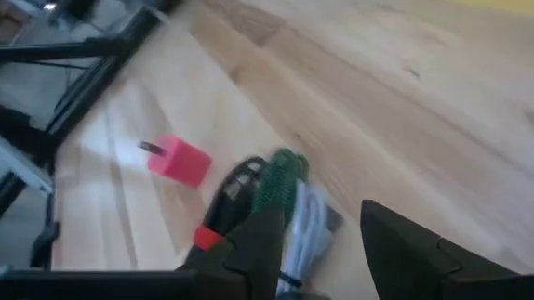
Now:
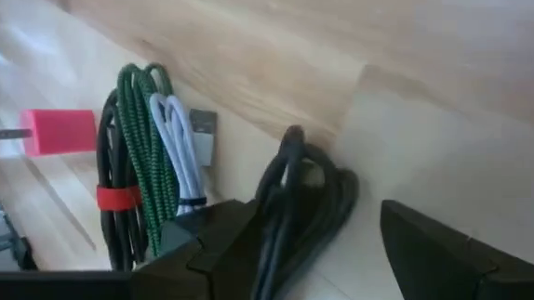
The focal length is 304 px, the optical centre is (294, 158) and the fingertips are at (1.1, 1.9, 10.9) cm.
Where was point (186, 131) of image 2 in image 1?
[321, 226]
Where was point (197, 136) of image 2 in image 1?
[324, 231]
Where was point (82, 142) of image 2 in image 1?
[191, 177]
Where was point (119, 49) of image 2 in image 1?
[270, 130]
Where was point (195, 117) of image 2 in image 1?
[327, 214]
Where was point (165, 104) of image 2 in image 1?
[306, 192]
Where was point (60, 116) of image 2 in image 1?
[193, 152]
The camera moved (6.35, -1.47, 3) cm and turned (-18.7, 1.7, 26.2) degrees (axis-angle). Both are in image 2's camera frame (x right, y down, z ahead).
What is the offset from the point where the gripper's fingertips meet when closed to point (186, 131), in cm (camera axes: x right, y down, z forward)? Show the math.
Same point in image 1: (321, 226)
Lens distortion: small
Without the rotation = (321, 226) rotated by (18.7, -1.7, -26.2) degrees = (316, 112)
Shift in x = 316 - 186 = 130 px
Pixels from centre = 316 - 294 = 22 px
Depth = (focal length * move right - pixels from centre * move ahead) / shift = (304 * 6.35 - 22 * 3) / 130 = (1930.4 - 66) / 130 = 1864.4 / 130 = 14.3 cm
Right of the camera = (x - centre x) * depth / focal length = (186 - 294) * 14.3 / 304 = -5.1 cm
Down from the camera = (y - centre y) * depth / focal length = (131 - 158) * 14.3 / 304 = -1.3 cm
Offset = (right, down, depth) - fingertips = (-5.1, -1.3, 14.3) - (1.1, 1.9, 10.9) = (-6.2, -3.2, 3.4) cm
Between the fingers? no
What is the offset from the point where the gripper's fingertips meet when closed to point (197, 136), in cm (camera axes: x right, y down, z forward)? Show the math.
Same point in image 1: (324, 231)
Lens distortion: small
Without the rotation = (324, 231) rotated by (18.7, -1.7, -26.2) degrees = (321, 115)
Shift in x = 321 - 197 = 124 px
Pixels from centre = 321 - 294 = 27 px
Depth = (focal length * move right - pixels from centre * move ahead) / shift = (304 * 6.35 - 27 * 3) / 124 = (1930.4 - 81) / 124 = 1849.4 / 124 = 14.9 cm
Right of the camera = (x - centre x) * depth / focal length = (197 - 294) * 14.9 / 304 = -4.8 cm
Down from the camera = (y - centre y) * depth / focal length = (136 - 158) * 14.9 / 304 = -1.1 cm
Offset = (right, down, depth) - fingertips = (-4.8, -1.1, 14.9) - (1.1, 1.9, 10.9) = (-5.9, -3.0, 4.0) cm
Between the fingers? no
